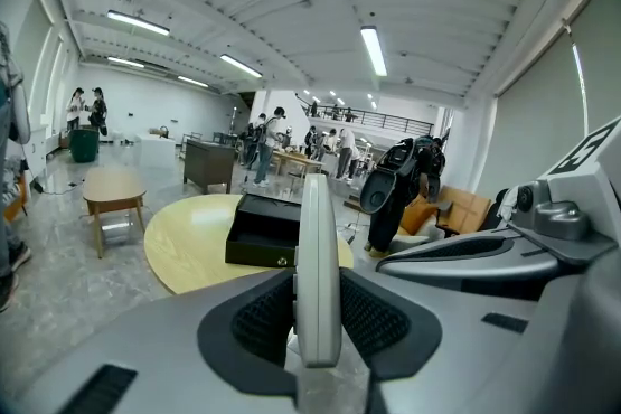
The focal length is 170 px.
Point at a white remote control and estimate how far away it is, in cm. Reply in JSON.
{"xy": [318, 256], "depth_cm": 9.5}
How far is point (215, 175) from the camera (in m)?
2.41
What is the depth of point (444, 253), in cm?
10.5
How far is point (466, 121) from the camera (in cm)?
286.8
